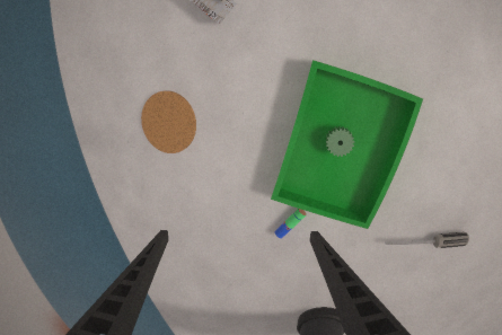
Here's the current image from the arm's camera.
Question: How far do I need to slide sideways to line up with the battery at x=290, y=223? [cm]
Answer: 6.5 cm to the right

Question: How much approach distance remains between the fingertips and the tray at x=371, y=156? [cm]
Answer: About 15.3 cm

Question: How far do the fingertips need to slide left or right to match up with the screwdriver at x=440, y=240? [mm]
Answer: 274 mm to the right

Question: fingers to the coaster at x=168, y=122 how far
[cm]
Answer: About 24.4 cm

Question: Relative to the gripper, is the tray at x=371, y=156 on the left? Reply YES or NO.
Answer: NO

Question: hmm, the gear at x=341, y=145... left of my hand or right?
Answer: Right

